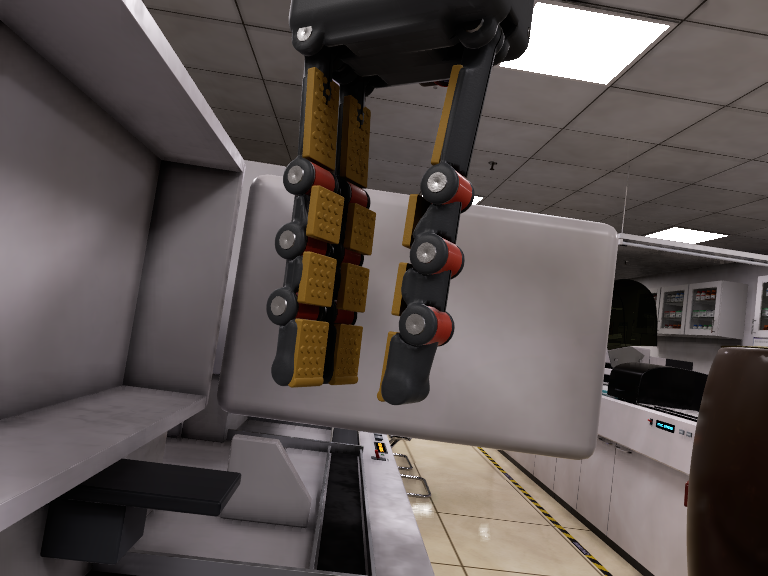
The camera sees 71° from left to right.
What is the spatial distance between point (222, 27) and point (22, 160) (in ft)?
8.386

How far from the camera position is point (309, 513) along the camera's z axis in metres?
0.895

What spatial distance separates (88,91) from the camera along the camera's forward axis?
1.967 feet

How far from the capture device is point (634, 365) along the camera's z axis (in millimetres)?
3534

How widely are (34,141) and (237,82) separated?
3110 mm

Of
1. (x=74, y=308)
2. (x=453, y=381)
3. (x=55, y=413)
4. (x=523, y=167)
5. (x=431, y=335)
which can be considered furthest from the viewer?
(x=523, y=167)

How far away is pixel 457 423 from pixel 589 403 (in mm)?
220

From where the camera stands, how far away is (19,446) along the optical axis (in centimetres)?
46.2

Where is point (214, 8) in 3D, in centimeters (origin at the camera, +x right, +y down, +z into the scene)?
(-80.9, -133.4, 255.6)

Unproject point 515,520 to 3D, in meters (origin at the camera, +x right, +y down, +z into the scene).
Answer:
(0.901, 1.592, 3.667)

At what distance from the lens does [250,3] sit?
2.473 meters

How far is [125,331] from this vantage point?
0.814 m

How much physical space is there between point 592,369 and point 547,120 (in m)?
2.753

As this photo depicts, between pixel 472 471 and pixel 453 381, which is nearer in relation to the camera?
pixel 453 381

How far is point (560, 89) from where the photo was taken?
287.7 cm

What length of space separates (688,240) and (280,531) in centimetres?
614.0

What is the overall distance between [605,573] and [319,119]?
345.6cm

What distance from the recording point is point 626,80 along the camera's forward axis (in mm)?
2691

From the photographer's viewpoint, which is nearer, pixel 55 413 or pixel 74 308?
pixel 55 413

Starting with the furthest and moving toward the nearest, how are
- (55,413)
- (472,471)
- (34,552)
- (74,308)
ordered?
(472,471) → (74,308) → (55,413) → (34,552)

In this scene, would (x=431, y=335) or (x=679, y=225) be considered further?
(x=679, y=225)

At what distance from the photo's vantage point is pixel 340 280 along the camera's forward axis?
0.746ft

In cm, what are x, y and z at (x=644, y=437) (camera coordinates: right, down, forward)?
(148.8, 85.4, 305.8)
